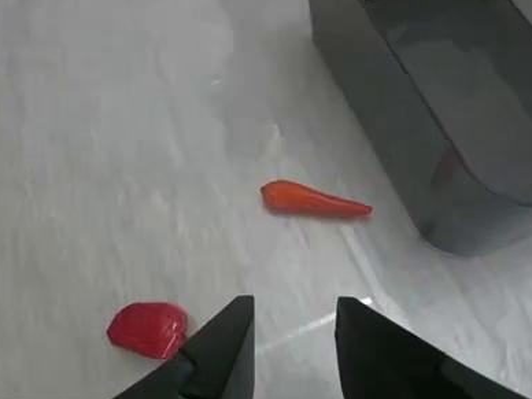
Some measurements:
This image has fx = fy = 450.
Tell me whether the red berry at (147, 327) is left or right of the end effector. left
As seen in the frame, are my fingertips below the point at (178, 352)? no
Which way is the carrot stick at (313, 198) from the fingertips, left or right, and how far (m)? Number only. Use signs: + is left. -0.018
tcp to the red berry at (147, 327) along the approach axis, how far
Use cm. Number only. 8.0
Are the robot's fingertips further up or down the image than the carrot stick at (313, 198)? down
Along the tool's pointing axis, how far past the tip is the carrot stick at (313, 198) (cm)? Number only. 13.0
